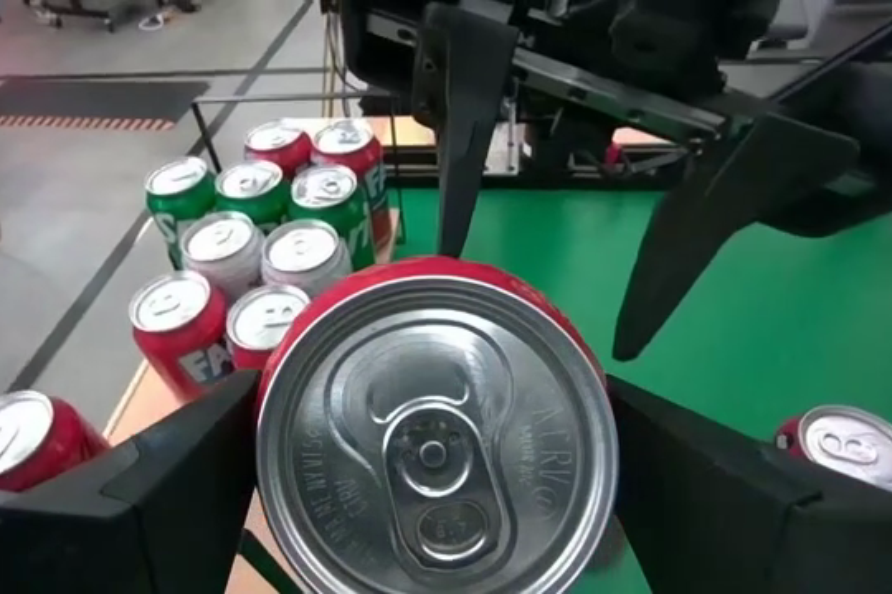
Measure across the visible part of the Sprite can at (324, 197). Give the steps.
True span ≈ 7.6 cm
Edges: (297, 175), (371, 235)
Span in pixels = √((371 - 297)² + (235 - 175)²) = 95 px
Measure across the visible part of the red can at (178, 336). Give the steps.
True span ≈ 6.4 cm
Edges: (147, 360), (225, 300)
Span in pixels = √((225 - 147)² + (360 - 300)²) = 98 px
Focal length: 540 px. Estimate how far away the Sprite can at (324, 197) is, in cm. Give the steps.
Distance = focal length · true span / span in pixels = 540 · 7.6 / 95 = 43.2 cm
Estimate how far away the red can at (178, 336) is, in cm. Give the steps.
Distance = focal length · true span / span in pixels = 540 · 6.4 / 98 = 35.3 cm
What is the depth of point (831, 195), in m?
0.18
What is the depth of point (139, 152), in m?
2.48
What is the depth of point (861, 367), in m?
0.45
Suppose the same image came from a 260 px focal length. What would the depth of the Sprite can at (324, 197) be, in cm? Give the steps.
Distance = focal length · true span / span in pixels = 260 · 7.6 / 95 = 20.8 cm
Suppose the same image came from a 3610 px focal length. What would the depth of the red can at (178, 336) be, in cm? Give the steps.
Distance = focal length · true span / span in pixels = 3610 · 6.4 / 98 = 235.8 cm
